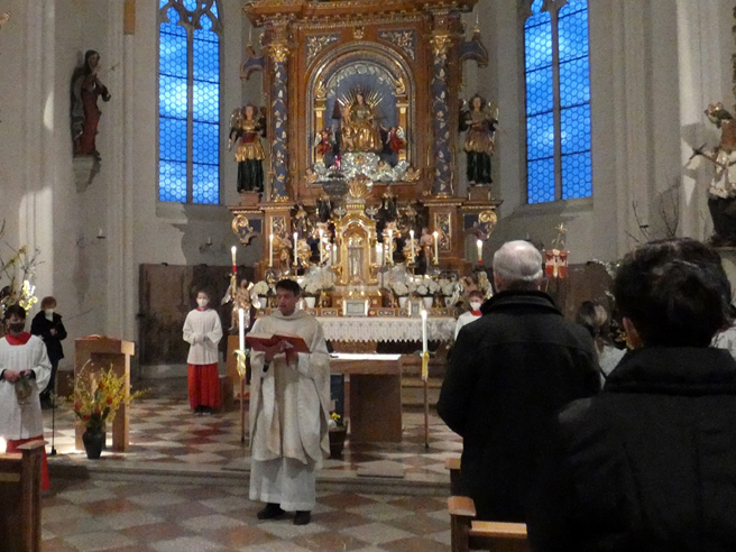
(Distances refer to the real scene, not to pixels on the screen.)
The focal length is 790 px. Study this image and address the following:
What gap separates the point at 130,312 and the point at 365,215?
493 cm

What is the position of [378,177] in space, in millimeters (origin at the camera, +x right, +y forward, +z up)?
(198, 15201, 1889)

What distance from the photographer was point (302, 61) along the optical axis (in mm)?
15573

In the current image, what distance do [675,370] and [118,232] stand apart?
14.4 metres

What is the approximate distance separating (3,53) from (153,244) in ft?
16.9

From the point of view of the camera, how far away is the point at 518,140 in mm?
16896

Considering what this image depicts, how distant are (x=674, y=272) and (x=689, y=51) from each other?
11.2 m

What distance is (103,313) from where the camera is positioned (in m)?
14.6

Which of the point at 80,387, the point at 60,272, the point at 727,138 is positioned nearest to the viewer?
the point at 80,387

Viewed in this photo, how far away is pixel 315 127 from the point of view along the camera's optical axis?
15.5m

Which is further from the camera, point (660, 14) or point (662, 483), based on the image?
point (660, 14)

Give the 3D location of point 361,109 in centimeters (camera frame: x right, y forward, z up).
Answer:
(-12, 1502, 317)

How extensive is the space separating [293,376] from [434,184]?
31.8ft

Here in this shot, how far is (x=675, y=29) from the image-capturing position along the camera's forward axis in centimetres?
1256

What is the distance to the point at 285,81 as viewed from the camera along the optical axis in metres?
15.4

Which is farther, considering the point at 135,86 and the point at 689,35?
the point at 135,86

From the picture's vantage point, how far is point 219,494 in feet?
21.1

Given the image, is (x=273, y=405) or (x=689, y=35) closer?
(x=273, y=405)

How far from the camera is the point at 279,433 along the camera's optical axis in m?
5.61

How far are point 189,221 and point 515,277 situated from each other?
14.0 meters

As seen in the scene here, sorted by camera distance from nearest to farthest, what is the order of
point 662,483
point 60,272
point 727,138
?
1. point 662,483
2. point 727,138
3. point 60,272

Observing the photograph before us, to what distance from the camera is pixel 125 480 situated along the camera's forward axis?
689 cm

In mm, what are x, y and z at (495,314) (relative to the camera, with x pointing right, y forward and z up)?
(486, 3061, -148)
